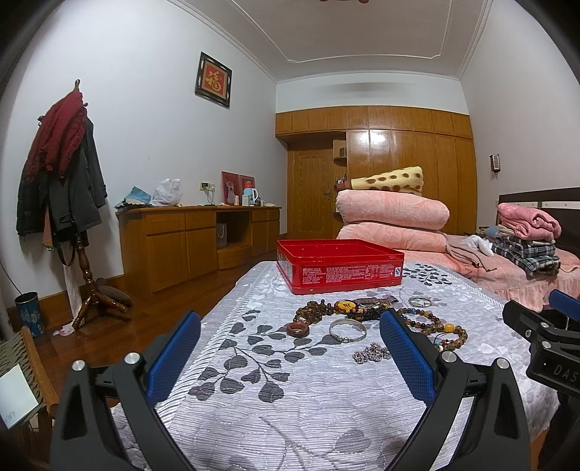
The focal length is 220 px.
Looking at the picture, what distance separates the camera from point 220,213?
2.30m

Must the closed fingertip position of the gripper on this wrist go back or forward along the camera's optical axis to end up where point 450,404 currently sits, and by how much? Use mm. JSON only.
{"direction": "back", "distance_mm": 91}

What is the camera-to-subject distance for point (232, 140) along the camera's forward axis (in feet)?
8.79

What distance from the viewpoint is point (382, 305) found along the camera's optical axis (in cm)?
32.5

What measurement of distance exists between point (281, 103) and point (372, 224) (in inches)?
141.90

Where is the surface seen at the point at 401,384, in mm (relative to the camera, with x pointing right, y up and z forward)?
(102, -126, 156)

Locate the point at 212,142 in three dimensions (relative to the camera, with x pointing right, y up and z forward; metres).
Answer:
(-0.921, 1.247, 2.349)

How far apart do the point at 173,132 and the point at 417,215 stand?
7.267 feet

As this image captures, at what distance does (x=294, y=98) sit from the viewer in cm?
348.1

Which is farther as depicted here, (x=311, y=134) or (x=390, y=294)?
(x=311, y=134)

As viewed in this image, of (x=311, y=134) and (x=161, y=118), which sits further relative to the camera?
(x=311, y=134)

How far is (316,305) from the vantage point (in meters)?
0.32

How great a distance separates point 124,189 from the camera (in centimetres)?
142.8

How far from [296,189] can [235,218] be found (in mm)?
2072

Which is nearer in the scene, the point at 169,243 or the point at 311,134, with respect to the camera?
the point at 169,243

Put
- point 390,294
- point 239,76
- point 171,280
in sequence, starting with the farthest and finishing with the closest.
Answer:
point 239,76, point 171,280, point 390,294

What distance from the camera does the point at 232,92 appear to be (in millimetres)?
2482

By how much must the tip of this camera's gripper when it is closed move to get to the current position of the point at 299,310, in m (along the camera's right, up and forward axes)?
(0.014, -0.054, 0.170)

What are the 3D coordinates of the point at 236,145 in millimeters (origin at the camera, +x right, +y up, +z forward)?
(-735, 1392, 2766)

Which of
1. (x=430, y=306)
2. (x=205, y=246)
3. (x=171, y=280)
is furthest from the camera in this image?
(x=205, y=246)

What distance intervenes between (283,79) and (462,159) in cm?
353.8

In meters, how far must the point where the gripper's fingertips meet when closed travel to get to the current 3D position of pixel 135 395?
0.10

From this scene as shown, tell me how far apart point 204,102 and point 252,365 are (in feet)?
9.18

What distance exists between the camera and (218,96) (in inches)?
88.29

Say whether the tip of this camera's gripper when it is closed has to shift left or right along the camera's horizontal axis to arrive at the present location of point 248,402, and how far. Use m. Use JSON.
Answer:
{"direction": "left", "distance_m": 0.033}

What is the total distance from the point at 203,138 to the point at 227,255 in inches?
54.47

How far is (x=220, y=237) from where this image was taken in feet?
6.83
